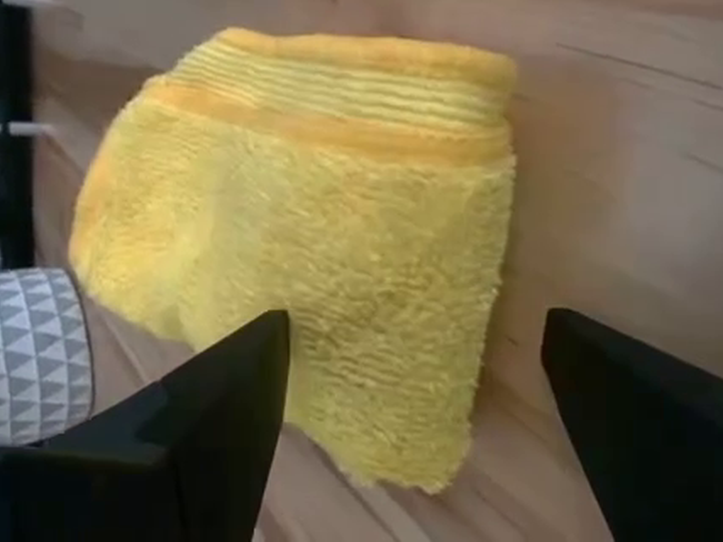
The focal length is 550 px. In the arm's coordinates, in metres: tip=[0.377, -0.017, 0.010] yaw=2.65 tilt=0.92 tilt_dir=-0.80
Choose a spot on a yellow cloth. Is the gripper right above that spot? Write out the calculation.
Yellow cloth: at (297, 192)
Going straight down, the gripper lands at: (423, 333)
Error right in the picture: about -0.028 m
Error up in the picture: about 0.028 m
Picture right, in the arm's axes = (cos(yaw), sin(yaw)) = (cos(2.65), sin(2.65)) = (-0.882, 0.472)
Picture up, in the arm's axes = (-sin(yaw), cos(yaw)) = (-0.472, -0.882)
Move = error right * picture right + error up * picture up = -0.028 * (-0.882, 0.472) + 0.028 * (-0.472, -0.882) = (0.011, -0.038) m
Goal = tip + move = (0.377, -0.017) + (0.011, -0.038) = (0.388, -0.055) m
Distance to move = sqrt(0.011^2 + (-0.038)^2) = 0.040 m
Lined up (within 0.02 m)? 0.040 >= 0.02, so no
